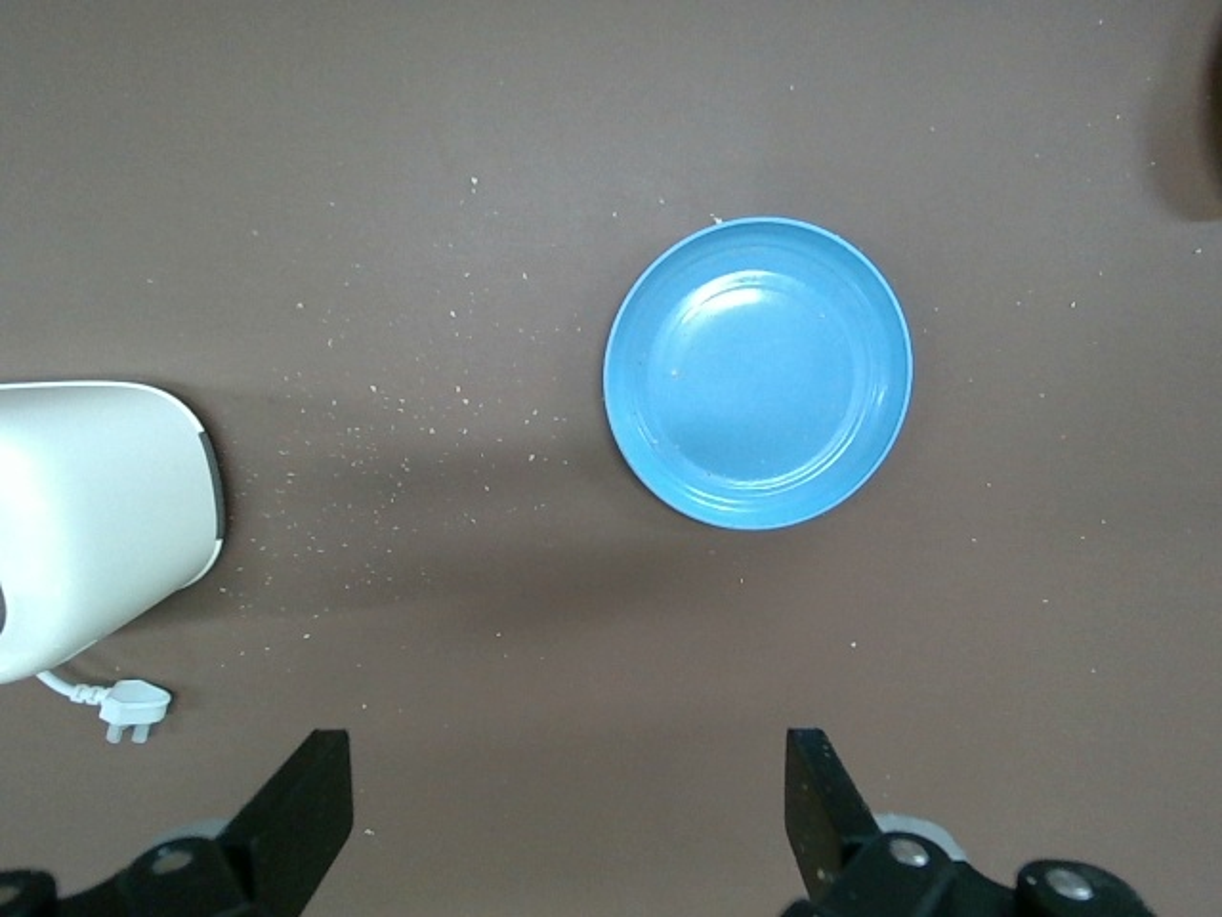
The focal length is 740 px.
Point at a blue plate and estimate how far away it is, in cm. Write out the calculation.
Pixel: (757, 373)
Opposite edges: (758, 218), (758, 528)
Apparent size = 528 − 218 = 310 px
Actual size ≈ 19.7 cm
Distance from the camera = focal length × actual size / apparent size = 740 × 19.7 / 310 = 47.0 cm
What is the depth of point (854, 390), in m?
0.49
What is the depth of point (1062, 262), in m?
0.50
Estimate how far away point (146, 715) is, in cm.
48.7
